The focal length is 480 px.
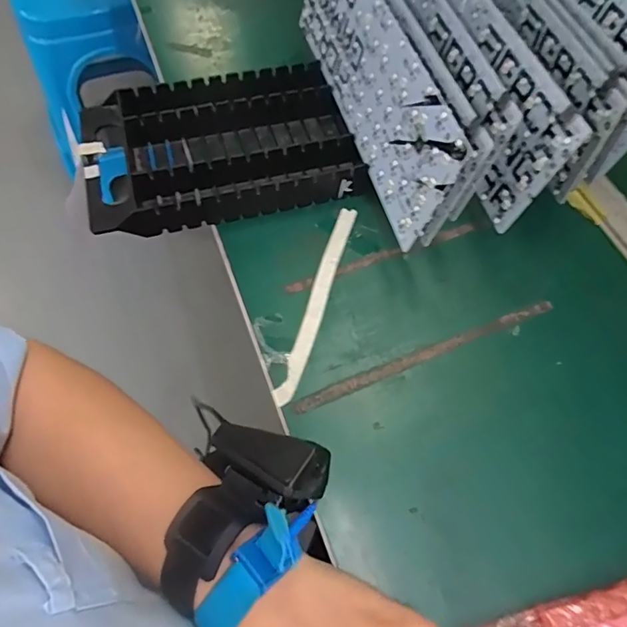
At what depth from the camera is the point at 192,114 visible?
403 millimetres

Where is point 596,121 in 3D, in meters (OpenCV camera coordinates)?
(0.184, -0.125, 0.311)

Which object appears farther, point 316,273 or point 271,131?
point 271,131

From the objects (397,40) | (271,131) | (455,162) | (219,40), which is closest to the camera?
(455,162)

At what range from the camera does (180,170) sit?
1.210 feet

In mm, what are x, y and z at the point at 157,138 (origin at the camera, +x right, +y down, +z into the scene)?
(-134, -150, 410)

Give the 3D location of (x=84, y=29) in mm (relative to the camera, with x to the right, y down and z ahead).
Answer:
(-479, -593, 997)

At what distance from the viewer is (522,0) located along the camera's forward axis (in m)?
0.352

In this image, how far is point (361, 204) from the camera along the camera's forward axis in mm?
394

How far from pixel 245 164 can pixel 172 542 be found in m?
0.275

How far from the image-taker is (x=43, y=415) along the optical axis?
0.899ft

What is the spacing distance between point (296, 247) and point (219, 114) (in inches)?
5.53

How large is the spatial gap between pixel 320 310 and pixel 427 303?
0.284 feet

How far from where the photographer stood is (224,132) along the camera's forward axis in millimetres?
423

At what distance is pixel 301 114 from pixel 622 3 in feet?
0.831

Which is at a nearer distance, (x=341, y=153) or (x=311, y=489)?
(x=311, y=489)

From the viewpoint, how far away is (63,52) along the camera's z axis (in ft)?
3.395

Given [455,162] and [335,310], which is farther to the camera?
[335,310]

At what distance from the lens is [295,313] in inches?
13.63

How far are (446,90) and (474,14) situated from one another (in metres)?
0.095

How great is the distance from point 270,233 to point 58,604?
10.86 inches

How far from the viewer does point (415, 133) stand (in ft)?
1.023

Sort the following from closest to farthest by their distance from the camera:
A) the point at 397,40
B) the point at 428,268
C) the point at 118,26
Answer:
the point at 397,40 < the point at 428,268 < the point at 118,26
